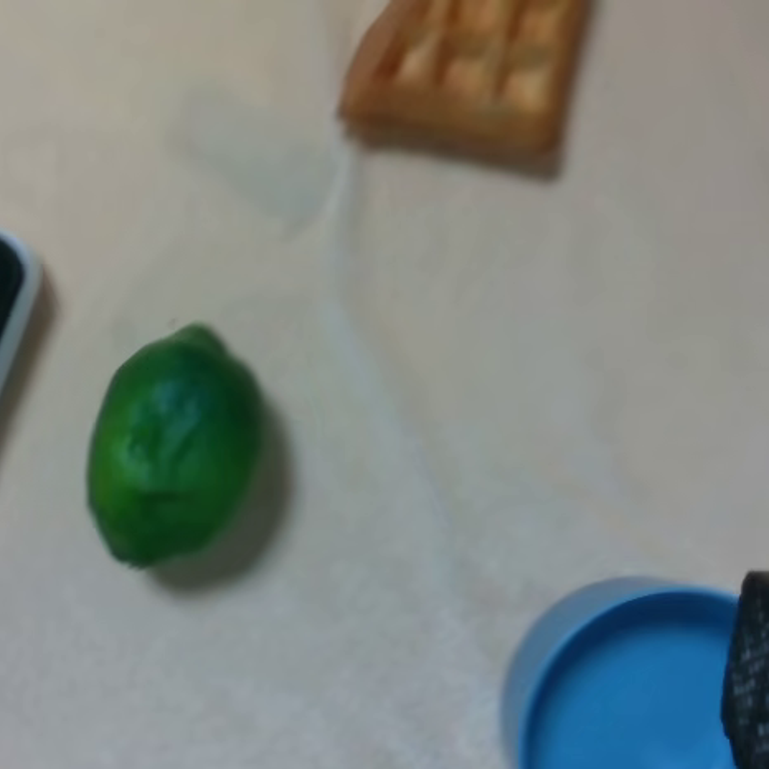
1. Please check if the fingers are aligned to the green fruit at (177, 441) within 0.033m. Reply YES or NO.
NO
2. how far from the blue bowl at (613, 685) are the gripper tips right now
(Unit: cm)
~31.7cm
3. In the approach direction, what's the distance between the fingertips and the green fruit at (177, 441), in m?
~0.209m
